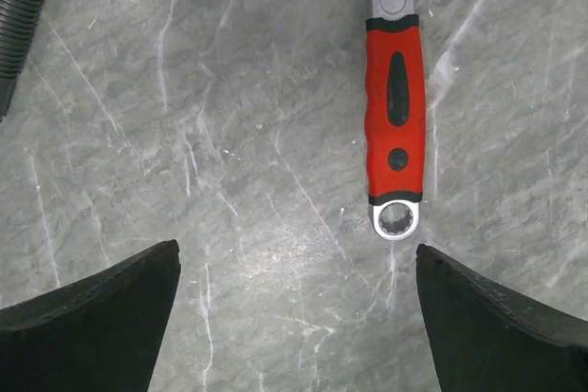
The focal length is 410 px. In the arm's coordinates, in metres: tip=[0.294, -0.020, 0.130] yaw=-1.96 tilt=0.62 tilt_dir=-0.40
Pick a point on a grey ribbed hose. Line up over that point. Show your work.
Grey ribbed hose: at (2, 45)
Going straight down, the gripper lands at: (303, 181)
Gap right in the picture ≈ -0.165 m
Gap up in the picture ≈ 0.080 m
Picture right, in the arm's axes = (cos(yaw), sin(yaw)) = (cos(-1.96), sin(-1.96)) = (-0.379, -0.925)
Picture up, in the arm's axes = (-sin(yaw), cos(yaw)) = (0.925, -0.379)
Move = gap right × picture right + gap up × picture up = -0.165 × (-0.379, -0.925) + 0.080 × (0.925, -0.379) = (0.137, 0.122) m
New position = tip + move = (0.294, -0.020) + (0.137, 0.122) = (0.431, 0.102) m
Distance to move = √(0.137² + 0.122²) = 0.183 m
Lined up before the move (within 0.02 m)? 0.183 ≥ 0.02, so no
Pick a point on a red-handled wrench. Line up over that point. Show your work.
Red-handled wrench: at (395, 106)
Going straight down, the gripper lands at: (303, 181)
Gap right in the picture ≈ 0.053 m
Gap up in the picture ≈ 0.049 m
Picture right, in the arm's axes = (cos(yaw), sin(yaw)) = (cos(-1.96), sin(-1.96)) = (-0.379, -0.925)
Picture up, in the arm's axes = (-sin(yaw), cos(yaw)) = (0.925, -0.379)
Move = gap right × picture right + gap up × picture up = 0.053 × (-0.379, -0.925) + 0.049 × (0.925, -0.379) = (0.025, -0.068) m
New position = tip + move = (0.294, -0.020) + (0.025, -0.068) = (0.319, -0.088) m
Distance to move = √(0.025² + (-0.068)²) = 0.072 m
Lined up before the move (within 0.02 m)? 0.072 ≥ 0.02, so no
